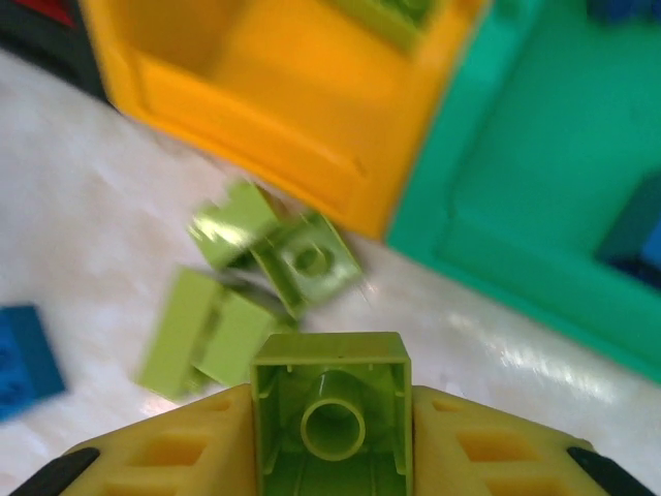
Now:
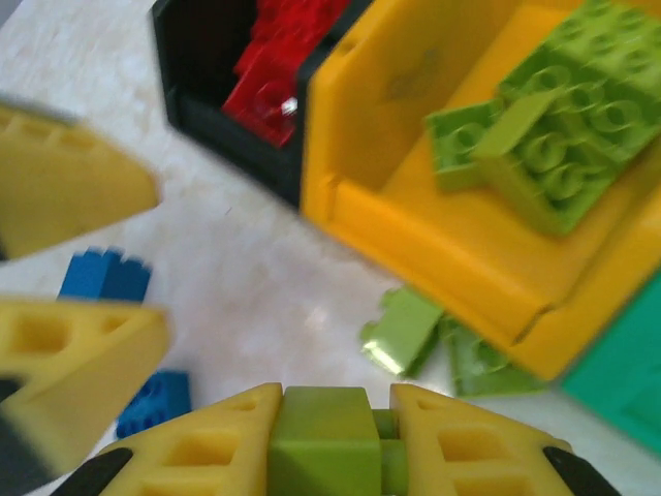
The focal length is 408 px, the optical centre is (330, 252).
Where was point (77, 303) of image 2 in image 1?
out of view
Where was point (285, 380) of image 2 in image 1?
[142, 290]
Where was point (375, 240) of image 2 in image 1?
[196, 124]
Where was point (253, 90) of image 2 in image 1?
out of view
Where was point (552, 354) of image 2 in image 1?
[371, 214]
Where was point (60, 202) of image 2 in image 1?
out of view
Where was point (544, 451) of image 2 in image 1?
on the gripper
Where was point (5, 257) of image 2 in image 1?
out of view
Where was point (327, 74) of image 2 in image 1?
out of view
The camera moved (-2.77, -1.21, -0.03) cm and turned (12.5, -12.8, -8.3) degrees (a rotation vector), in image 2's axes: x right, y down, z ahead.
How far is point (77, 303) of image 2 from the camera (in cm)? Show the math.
Match in image 1: out of view, so can't triangulate
Estimated depth ≈ 9.3 cm
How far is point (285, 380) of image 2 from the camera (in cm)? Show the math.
Match in image 1: (142, 290)
Lens distortion: small
Without the rotation = (142, 290) rotated by (-12.5, 12.8, 8.3) degrees = (229, 356)
Disparity in x = 229 − 285 = -56 px
Pixels from centre = 229 − 330 = -101 px
Depth = (focal length × move right − pixels from centre × move ahead) / disparity = (408 × (-2.77) − (-101) × (-0.03)) / (-56) = (-1130.16 − 3.03) / (-56) = -1133.19 / (-56) = 20.2 cm
